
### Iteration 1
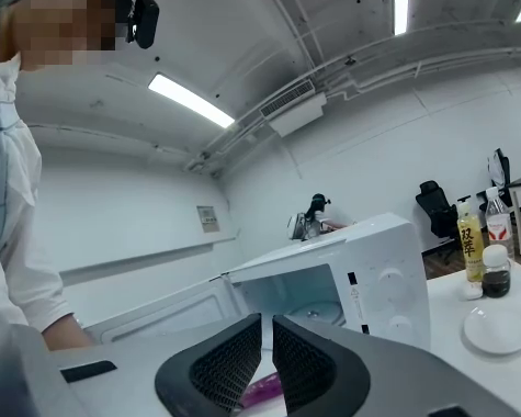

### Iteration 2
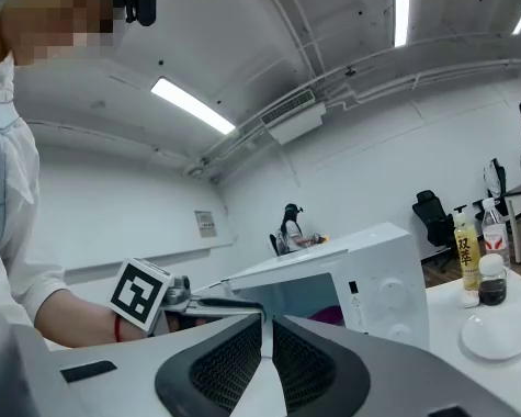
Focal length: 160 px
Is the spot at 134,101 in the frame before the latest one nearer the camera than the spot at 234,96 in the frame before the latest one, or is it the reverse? The spot at 134,101 in the frame before the latest one.
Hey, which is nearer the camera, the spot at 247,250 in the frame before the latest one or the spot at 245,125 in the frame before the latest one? The spot at 245,125 in the frame before the latest one.
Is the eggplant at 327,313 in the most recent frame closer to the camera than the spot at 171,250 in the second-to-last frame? Yes.
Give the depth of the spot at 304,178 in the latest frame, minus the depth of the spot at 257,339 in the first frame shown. 2.78 meters.
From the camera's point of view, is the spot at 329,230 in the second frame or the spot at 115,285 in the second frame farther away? The spot at 329,230 in the second frame.
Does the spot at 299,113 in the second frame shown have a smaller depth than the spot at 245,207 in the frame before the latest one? Yes.
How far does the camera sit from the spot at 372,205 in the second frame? 2.31 meters.
